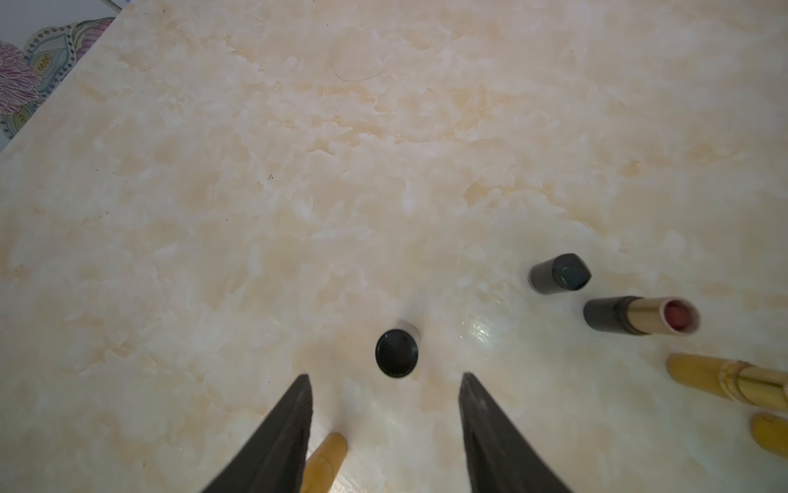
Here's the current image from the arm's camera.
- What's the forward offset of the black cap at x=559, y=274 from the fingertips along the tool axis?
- 7.1 centimetres from the fingertips.
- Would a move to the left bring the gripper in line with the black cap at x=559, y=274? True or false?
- false
